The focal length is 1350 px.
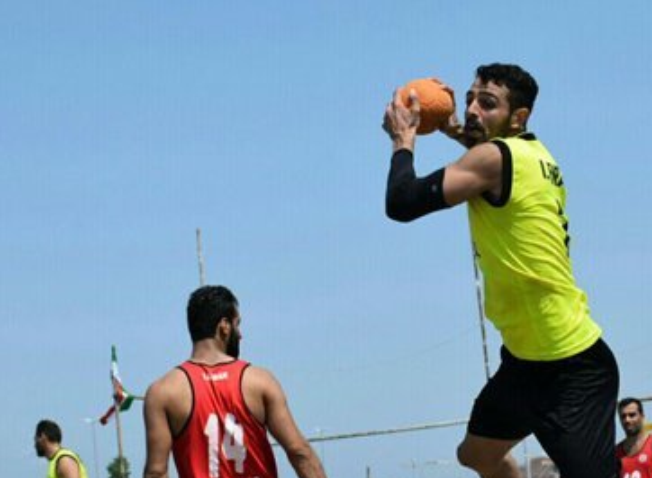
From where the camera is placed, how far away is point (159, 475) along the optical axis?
567cm

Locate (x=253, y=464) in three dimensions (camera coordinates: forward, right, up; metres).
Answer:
(5.68, -0.31, -0.95)

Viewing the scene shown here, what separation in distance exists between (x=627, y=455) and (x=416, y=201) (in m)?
6.24

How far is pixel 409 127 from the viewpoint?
221 inches

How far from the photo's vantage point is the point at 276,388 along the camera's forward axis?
575 cm

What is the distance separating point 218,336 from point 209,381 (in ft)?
0.77

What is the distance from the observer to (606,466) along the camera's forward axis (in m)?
5.47

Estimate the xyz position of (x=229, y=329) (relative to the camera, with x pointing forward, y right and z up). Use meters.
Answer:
(5.86, -0.42, -0.39)

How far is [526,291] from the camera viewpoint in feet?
18.1

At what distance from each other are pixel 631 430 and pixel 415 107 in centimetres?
605

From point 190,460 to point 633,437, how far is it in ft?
20.2

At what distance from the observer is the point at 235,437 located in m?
5.64

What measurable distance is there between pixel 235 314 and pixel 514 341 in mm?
1213

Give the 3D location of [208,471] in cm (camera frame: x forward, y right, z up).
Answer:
(563, -49, -97)

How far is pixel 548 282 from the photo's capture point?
5515 mm

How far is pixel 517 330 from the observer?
18.3ft

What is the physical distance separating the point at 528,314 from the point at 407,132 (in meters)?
0.89

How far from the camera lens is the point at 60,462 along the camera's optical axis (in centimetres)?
1094
